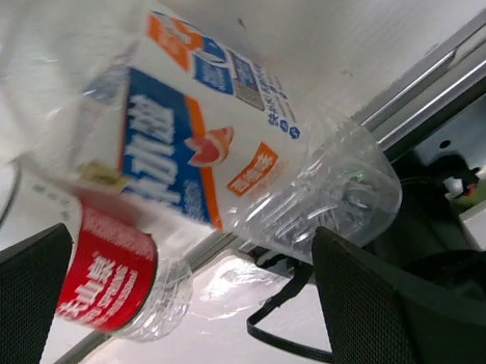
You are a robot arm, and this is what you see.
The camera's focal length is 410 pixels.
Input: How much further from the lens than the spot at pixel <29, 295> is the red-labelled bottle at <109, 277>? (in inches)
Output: 3.8in
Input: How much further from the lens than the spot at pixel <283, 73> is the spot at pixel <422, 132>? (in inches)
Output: 1.7in
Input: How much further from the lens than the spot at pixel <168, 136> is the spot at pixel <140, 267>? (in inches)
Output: 3.4in
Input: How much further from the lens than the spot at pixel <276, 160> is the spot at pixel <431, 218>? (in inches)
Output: 2.7in
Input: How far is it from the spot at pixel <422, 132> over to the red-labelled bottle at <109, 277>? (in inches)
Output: 7.5in
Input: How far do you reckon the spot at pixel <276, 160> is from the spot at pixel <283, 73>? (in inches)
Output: 2.3in
